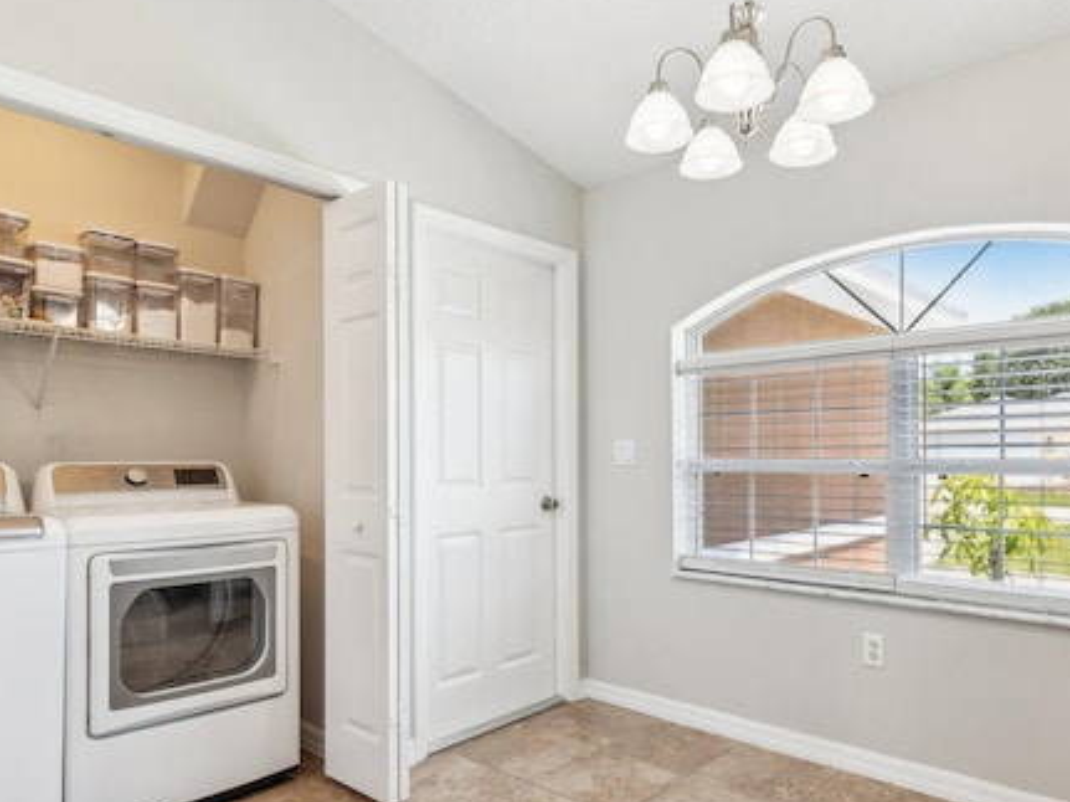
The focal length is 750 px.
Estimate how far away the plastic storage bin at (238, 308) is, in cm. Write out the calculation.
Edges: (240, 277), (236, 349)
Actual size ≈ 31.4 cm
Size in the image = √((240 - 236)² + (349 - 277)²) = 72 px
Distance from the camera = focal length × actual size / size in the image = 750 × 31.4 / 72 = 327.1 cm
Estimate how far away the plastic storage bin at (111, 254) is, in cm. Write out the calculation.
Edges: (78, 242), (136, 242)
Actual size ≈ 22.9 cm
Size in the image = 136 - 78 = 58 px
Distance from the camera = focal length × actual size / size in the image = 750 × 22.9 / 58 = 296.1 cm
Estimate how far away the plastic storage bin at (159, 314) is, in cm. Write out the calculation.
Edges: (157, 283), (157, 340)
Actual size ≈ 23.2 cm
Size in the image = 340 - 283 = 57 px
Distance from the camera = focal length × actual size / size in the image = 750 × 23.2 / 57 = 305.3 cm
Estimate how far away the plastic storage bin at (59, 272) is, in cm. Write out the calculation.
Edges: (56, 242), (56, 293)
Actual size ≈ 19.2 cm
Size in the image = 293 - 242 = 51 px
Distance from the camera = focal length × actual size / size in the image = 750 × 19.2 / 51 = 282.4 cm
